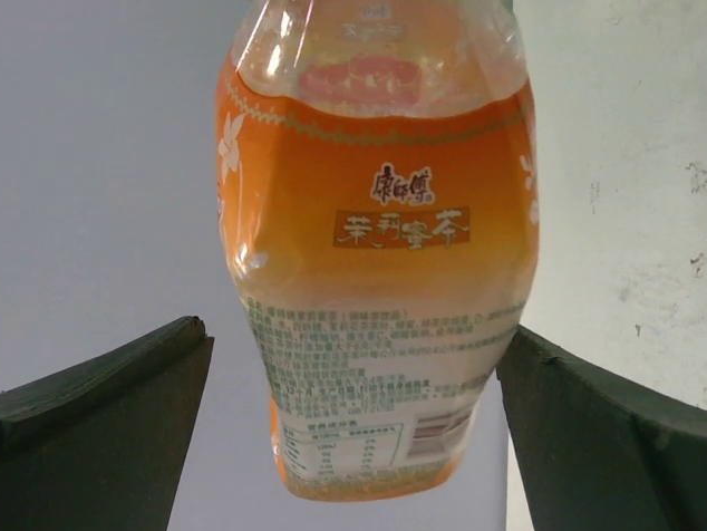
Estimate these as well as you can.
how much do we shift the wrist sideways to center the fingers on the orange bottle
0.008 m to the right.
